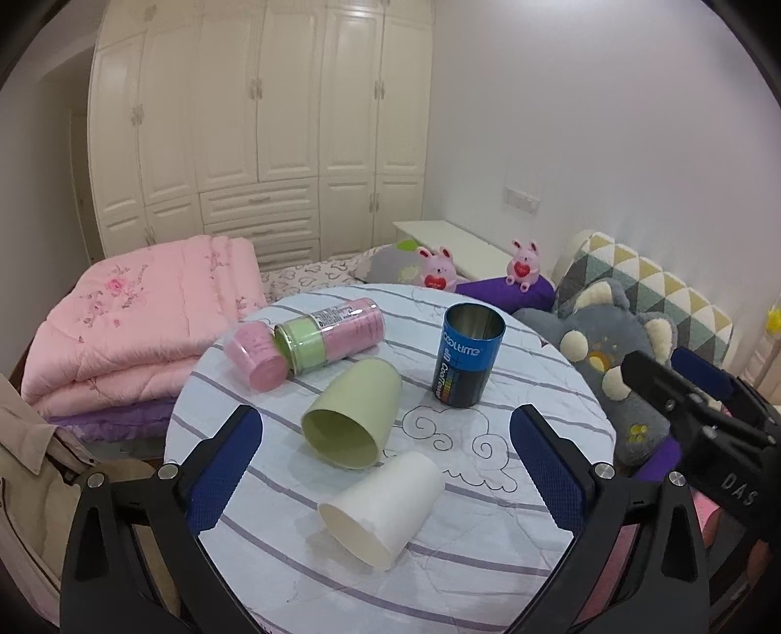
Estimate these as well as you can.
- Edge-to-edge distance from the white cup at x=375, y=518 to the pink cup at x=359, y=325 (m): 0.170
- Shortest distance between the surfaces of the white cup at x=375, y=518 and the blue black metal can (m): 0.107
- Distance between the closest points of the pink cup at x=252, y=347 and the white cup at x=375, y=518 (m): 0.172
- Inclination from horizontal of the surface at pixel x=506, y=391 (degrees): 0
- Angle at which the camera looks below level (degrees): 33
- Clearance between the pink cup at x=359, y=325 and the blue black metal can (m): 0.089
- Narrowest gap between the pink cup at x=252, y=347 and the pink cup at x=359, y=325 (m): 0.050
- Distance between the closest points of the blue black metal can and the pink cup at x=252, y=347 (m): 0.170
